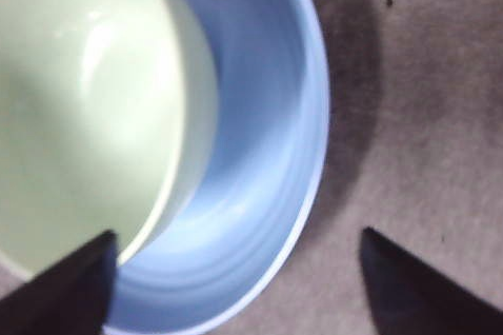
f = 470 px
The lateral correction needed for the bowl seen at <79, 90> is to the left.
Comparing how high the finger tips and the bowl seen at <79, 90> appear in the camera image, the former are lower.
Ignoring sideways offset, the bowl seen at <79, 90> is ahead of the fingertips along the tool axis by 13 cm.
